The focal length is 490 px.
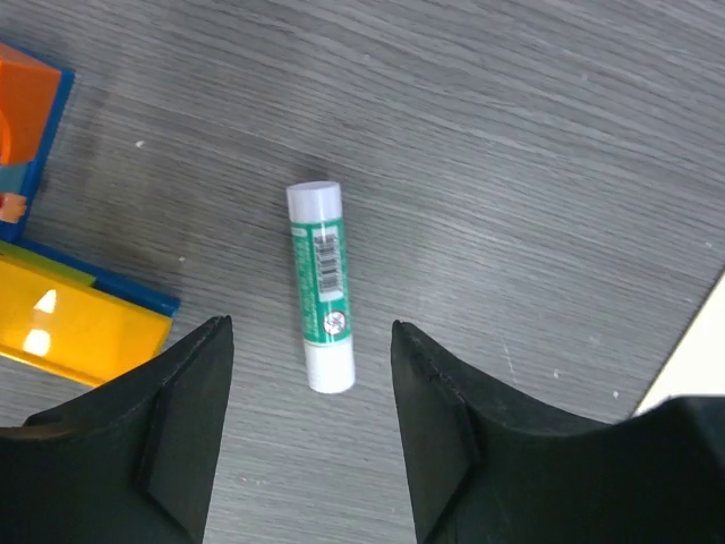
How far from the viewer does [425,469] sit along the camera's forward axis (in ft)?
0.333

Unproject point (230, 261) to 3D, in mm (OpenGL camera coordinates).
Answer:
(-53, 4, -191)

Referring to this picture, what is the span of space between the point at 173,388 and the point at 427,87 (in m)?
0.144

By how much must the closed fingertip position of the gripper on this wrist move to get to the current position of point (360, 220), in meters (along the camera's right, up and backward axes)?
(0.015, 0.039, -0.047)

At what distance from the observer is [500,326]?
0.221m

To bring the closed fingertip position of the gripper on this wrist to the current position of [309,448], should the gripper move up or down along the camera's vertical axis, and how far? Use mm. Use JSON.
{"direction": "down", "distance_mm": 62}

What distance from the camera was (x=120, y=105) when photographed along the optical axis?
0.167 m

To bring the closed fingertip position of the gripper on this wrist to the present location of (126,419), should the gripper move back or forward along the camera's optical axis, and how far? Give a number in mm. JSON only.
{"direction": "back", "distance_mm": 76}

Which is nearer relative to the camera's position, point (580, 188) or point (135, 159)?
point (135, 159)

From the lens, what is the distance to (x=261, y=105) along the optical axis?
0.176 metres

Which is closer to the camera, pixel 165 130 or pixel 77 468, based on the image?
pixel 77 468

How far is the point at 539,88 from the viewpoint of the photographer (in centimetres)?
19.2

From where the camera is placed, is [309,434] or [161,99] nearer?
[161,99]

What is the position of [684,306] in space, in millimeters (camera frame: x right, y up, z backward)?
(145, -16, -234)

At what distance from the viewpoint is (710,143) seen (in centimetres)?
21.2

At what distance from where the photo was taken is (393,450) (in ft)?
0.760

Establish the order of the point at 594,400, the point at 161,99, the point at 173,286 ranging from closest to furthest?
the point at 161,99
the point at 173,286
the point at 594,400

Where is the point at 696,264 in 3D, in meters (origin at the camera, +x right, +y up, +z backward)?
(0.146, 0.003, -0.228)

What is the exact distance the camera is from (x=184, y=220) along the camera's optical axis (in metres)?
0.183

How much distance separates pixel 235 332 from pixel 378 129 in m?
0.099

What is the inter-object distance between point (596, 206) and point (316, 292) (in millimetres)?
122

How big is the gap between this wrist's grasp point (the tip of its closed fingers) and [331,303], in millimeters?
36

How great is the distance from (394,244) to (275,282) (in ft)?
0.166

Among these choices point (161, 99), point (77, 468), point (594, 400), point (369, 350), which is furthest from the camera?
point (594, 400)

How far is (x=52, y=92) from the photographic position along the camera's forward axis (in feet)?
0.489

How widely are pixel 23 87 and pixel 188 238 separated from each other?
7.3 centimetres

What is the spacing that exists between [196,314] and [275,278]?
0.036 metres
